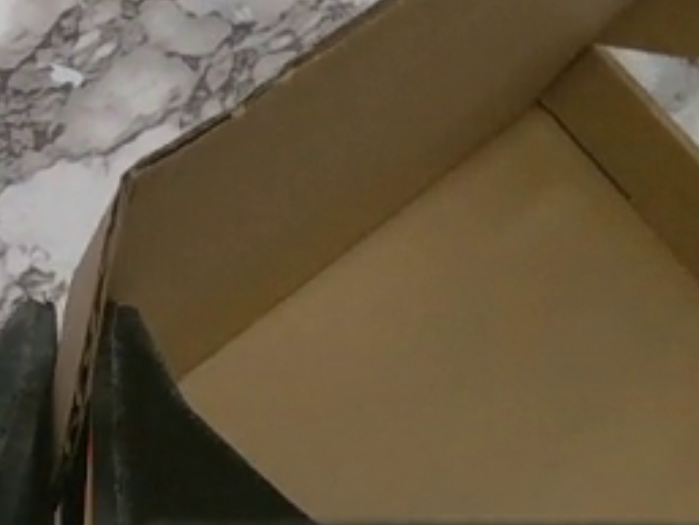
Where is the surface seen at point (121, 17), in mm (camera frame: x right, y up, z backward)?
(-62, 67, -313)

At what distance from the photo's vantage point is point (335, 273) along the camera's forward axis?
305 millimetres

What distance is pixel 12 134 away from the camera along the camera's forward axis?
293mm

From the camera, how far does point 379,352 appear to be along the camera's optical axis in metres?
0.31

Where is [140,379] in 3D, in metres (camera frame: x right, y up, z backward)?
(-0.020, -0.011, -0.113)

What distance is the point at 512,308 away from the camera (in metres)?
0.32

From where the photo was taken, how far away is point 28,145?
0.965 ft

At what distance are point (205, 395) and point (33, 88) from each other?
91mm

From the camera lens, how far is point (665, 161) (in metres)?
0.33

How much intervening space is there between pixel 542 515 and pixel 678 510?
3.9 cm

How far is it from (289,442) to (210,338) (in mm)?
42

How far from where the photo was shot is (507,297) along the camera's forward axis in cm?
32.3

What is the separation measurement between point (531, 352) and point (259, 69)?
104mm

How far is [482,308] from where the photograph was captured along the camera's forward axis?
320 millimetres

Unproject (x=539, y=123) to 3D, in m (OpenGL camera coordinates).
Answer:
(0.051, 0.039, -0.340)

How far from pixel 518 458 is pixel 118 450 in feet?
0.75

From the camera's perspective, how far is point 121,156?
11.92 inches
